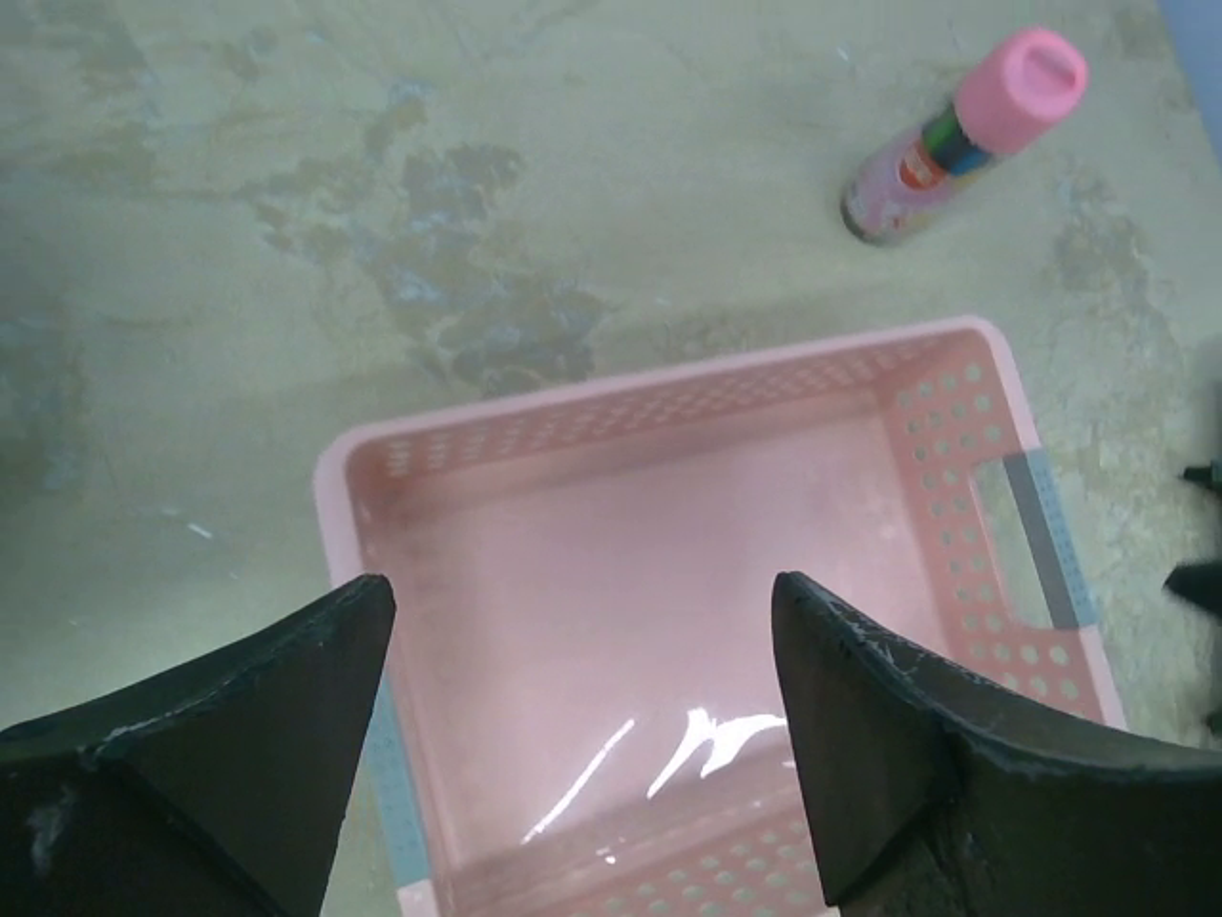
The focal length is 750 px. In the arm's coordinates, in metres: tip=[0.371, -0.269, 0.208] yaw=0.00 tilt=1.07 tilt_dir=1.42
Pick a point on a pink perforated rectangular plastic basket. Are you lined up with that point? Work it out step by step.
Pink perforated rectangular plastic basket: at (579, 744)
Going straight down, the gripper lands at: (479, 610)
Offset right in the image ≈ 0.047 m
Offset up in the image ≈ -0.058 m
Image right, in the arm's axes = (cos(yaw), sin(yaw)) = (cos(0.00), sin(0.00)) = (1.000, 0.000)
Image up, in the arm's axes = (-sin(yaw), cos(yaw)) = (0.000, 1.000)
Move = offset right × image right + offset up × image up = 0.047 × (1.000, 0.000) + (-0.058) × (0.000, 1.000) = (0.047, -0.058) m
New position = tip + move = (0.371, -0.269) + (0.047, -0.058) = (0.418, -0.327) m
Length of the move = √(0.047² + (-0.058)²) = 0.075 m
Lined up (within 0.02 m)? 0.075 ≥ 0.02, so no
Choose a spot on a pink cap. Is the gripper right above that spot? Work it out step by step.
Pink cap: at (1028, 85)
Going straight down, the gripper lands at: (479, 610)
Offset right in the image ≈ 0.205 m
Offset up in the image ≈ 0.213 m
Image right, in the arm's axes = (cos(yaw), sin(yaw)) = (cos(0.00), sin(0.00)) = (1.000, 0.000)
Image up, in the arm's axes = (-sin(yaw), cos(yaw)) = (0.000, 1.000)
Move = offset right × image right + offset up × image up = 0.205 × (1.000, 0.000) + 0.213 × (0.000, 1.000) = (0.205, 0.213) m
New position = tip + move = (0.371, -0.269) + (0.205, 0.213) = (0.576, -0.056) m
Length of the move = √(0.205² + 0.213²) = 0.296 m
Lined up (within 0.02 m)? 0.296 ≥ 0.02, so no
